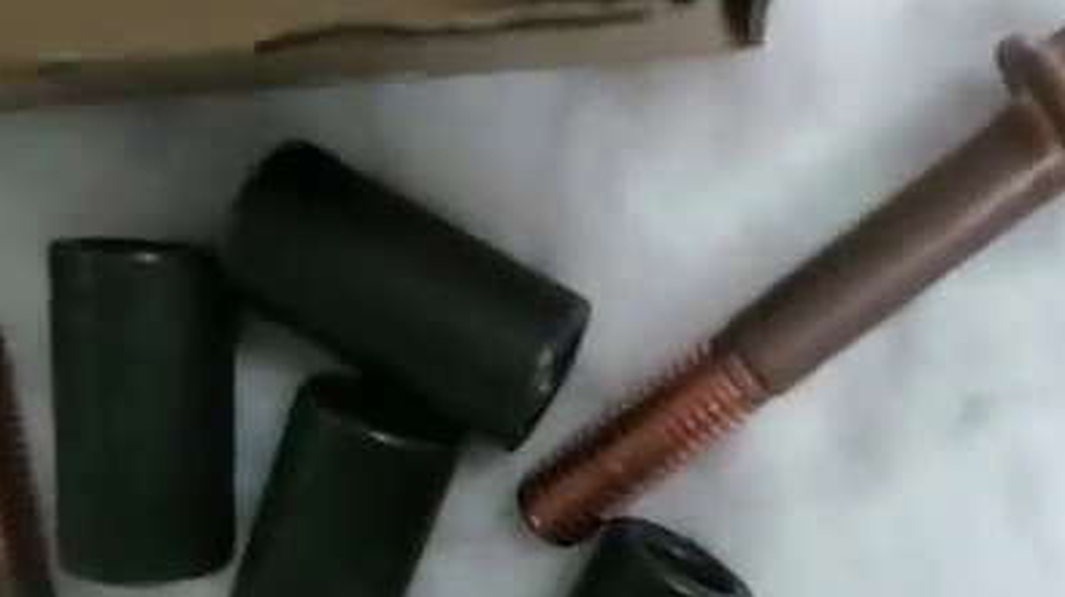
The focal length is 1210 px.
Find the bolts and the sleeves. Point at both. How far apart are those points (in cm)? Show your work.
Bolts: pixel (906, 271), depth: about 12.3 cm
Sleeves: pixel (404, 287), depth: about 12.1 cm
Difference in the image plane: about 5.0 cm
Depth difference = 12.3 - 12.1 = 0.2 cm
Straight-line distance = sqrt(difference in the image plane^2 + depth difference^2) = sqrt(5.0^2 + 0.2^2) = 5.0 cm
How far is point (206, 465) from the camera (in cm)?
13.2
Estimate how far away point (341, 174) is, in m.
0.122
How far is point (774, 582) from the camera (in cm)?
13.9
